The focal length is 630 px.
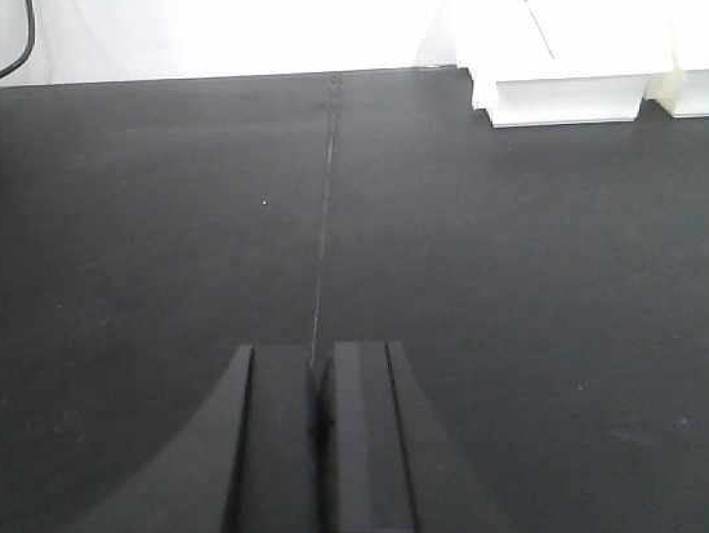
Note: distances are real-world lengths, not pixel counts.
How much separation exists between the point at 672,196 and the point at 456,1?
383 millimetres

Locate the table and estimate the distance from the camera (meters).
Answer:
[114, 270], 0.436 meters

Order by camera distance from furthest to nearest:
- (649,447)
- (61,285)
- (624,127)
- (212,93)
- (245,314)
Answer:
(212,93)
(624,127)
(61,285)
(245,314)
(649,447)

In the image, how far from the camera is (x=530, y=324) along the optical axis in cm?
37.2

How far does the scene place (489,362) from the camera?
348mm

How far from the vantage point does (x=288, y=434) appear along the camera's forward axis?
91 millimetres

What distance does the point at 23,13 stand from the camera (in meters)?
0.748

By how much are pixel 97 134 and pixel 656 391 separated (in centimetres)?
56.0

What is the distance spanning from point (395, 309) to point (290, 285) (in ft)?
0.233

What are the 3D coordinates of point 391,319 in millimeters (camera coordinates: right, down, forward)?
(21, 31, 380)

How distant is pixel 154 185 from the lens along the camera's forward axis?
1.779ft

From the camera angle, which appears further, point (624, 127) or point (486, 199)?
point (624, 127)

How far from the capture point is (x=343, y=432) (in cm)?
8.9

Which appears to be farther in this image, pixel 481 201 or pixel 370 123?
pixel 370 123

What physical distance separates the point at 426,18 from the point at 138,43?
1.165 ft

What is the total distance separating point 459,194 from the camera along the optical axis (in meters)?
0.503

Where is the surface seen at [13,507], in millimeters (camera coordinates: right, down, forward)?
(-151, 107, 283)

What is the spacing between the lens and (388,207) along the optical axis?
49.0 centimetres
